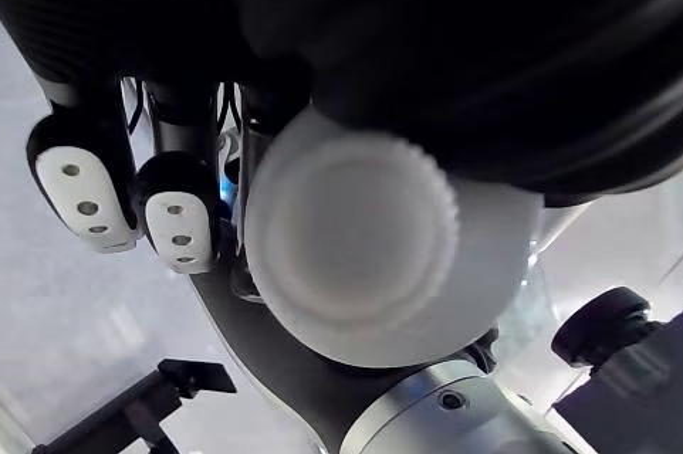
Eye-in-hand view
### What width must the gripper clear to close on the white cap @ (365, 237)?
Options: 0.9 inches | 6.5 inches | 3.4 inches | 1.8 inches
1.8 inches

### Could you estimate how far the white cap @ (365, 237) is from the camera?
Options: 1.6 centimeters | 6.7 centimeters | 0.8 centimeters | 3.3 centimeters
6.7 centimeters

